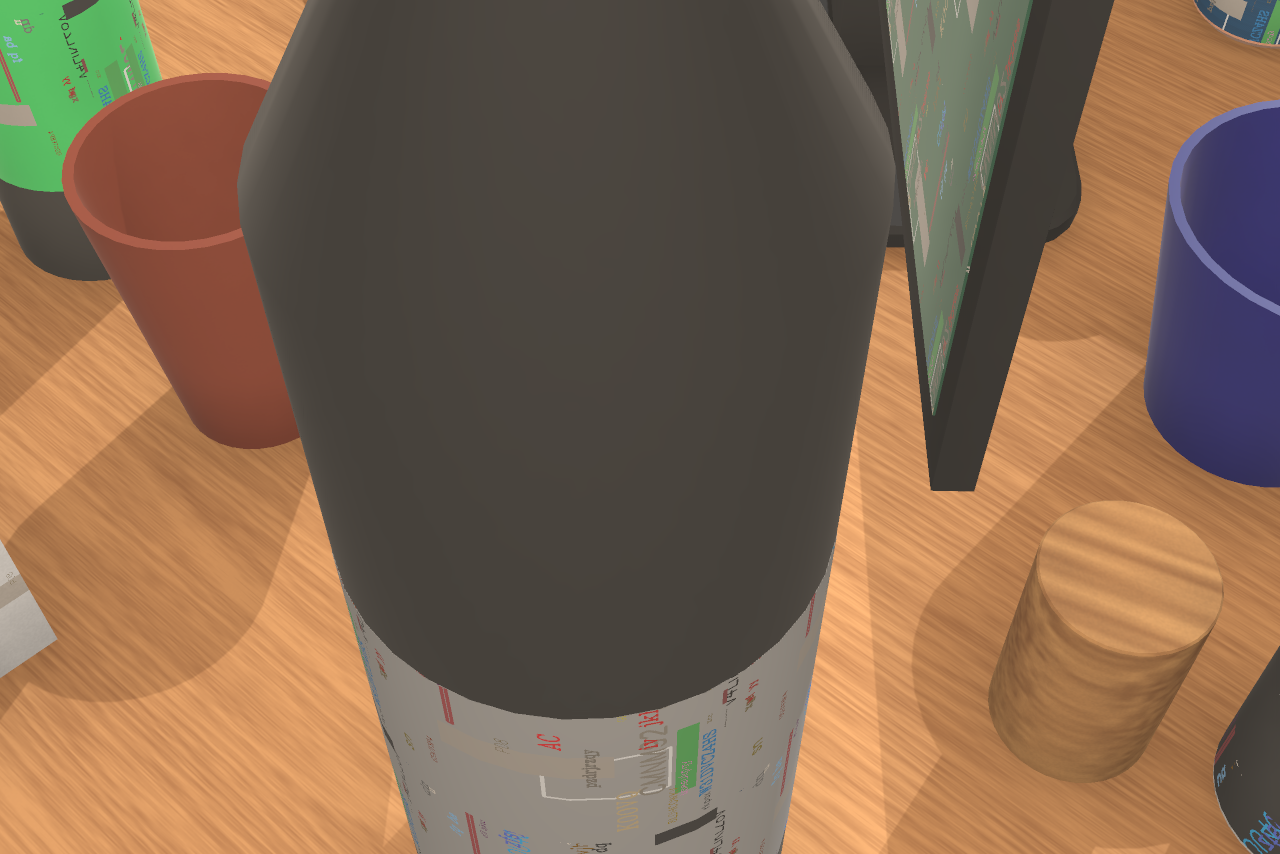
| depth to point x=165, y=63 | 58 cm |
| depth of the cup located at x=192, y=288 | 41 cm |
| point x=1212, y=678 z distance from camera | 43 cm |
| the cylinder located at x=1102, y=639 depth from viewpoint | 36 cm |
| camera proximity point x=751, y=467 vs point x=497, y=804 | Point x=751, y=467 |
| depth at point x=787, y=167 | 19 cm |
